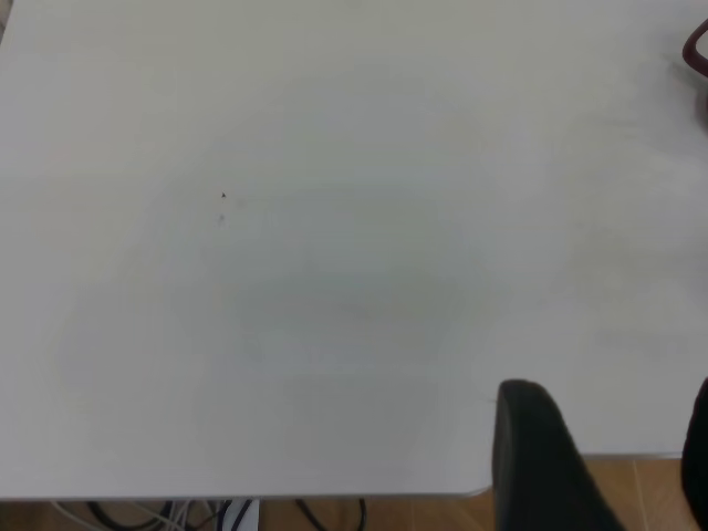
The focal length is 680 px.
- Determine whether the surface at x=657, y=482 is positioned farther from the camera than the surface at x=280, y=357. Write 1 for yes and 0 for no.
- 1
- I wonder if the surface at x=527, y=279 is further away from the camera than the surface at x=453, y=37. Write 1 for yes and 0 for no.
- 0
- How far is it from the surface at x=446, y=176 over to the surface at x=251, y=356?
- 21.5 centimeters
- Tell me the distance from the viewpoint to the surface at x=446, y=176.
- About 55.5 centimeters from the camera.
